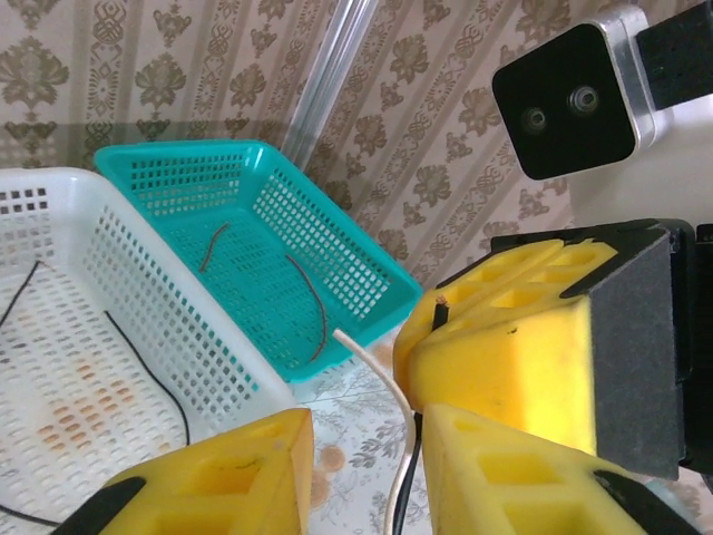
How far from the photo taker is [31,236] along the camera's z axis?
428mm

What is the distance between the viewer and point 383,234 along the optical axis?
77.7 centimetres

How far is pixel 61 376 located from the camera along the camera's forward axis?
1.262 feet

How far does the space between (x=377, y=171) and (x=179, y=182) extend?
324 millimetres

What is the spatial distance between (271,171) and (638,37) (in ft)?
1.904

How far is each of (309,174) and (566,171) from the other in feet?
2.400

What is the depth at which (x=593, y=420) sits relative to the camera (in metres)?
0.086

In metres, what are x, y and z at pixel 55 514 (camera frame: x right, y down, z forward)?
(-0.224, 0.181, 0.316)

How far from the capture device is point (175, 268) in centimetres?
39.7

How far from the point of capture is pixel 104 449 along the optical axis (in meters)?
0.358

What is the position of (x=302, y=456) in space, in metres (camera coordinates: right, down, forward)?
(-0.011, 0.036, 0.083)

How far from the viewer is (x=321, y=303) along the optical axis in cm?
60.1

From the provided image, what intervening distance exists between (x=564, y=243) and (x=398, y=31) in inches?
25.19

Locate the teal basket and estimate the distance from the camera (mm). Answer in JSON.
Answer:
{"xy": [168, 159], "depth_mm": 543}

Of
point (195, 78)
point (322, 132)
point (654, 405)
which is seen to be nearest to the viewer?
point (654, 405)

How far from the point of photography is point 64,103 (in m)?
0.469

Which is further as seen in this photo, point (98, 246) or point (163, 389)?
point (98, 246)

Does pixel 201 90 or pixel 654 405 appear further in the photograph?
pixel 201 90
